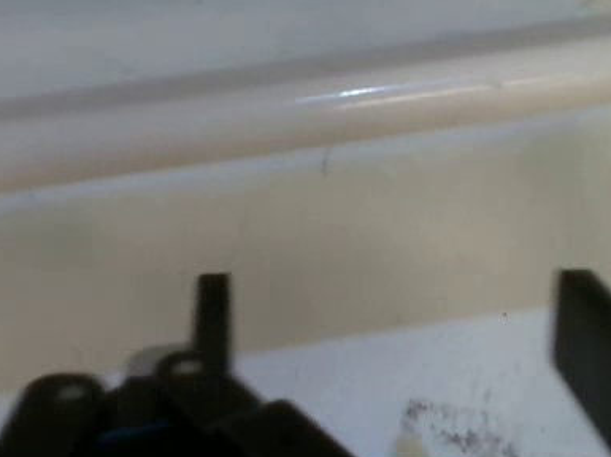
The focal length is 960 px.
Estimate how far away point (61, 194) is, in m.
0.313
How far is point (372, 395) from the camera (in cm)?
27.7
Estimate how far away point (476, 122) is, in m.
0.233
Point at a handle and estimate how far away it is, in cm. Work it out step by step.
Location: (189, 129)
Opposite edges: (213, 75), (224, 159)
Size in the image = √((224 − 213)² + (159 − 75)²) = 85 px
True size ≈ 2.0 cm
Distance from the camera = focal length × true size / size in the image = 960 × 2.0 / 85 = 22.6 cm
